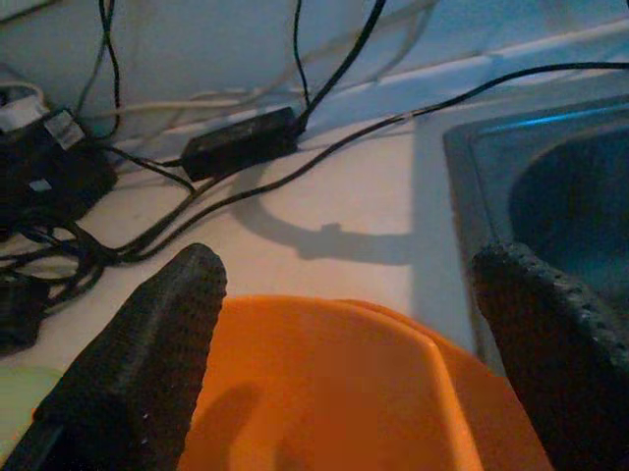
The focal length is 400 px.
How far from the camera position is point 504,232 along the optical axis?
27.2 cm

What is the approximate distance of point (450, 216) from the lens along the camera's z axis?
297 millimetres

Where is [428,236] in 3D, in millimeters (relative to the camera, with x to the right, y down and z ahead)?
(80, 1, 287)

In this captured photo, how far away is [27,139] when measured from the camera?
431 mm

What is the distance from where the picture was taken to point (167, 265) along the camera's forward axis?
89mm

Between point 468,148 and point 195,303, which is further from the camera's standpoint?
point 468,148

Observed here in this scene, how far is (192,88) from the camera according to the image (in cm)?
45.1

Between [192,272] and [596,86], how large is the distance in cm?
41.5

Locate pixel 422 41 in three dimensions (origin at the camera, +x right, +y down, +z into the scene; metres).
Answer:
(0.101, -0.188, 0.384)

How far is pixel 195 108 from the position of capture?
18.35 inches

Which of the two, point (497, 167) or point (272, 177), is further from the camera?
point (272, 177)

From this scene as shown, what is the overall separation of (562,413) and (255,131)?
40.3cm

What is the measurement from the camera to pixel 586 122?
0.332m

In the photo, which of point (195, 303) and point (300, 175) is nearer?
point (195, 303)

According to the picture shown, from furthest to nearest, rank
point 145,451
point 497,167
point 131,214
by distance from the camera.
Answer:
point 131,214
point 497,167
point 145,451

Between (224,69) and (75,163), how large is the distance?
21.0 cm

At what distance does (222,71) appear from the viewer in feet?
1.411

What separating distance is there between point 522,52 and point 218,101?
317 mm

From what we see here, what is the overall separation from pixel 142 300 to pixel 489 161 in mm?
321

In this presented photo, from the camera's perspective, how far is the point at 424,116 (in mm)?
408

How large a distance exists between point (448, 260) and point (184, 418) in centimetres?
22.3

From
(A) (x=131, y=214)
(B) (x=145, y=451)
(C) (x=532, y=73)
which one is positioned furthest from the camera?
(A) (x=131, y=214)

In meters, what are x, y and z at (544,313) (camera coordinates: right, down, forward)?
(0.041, 0.014, 0.072)
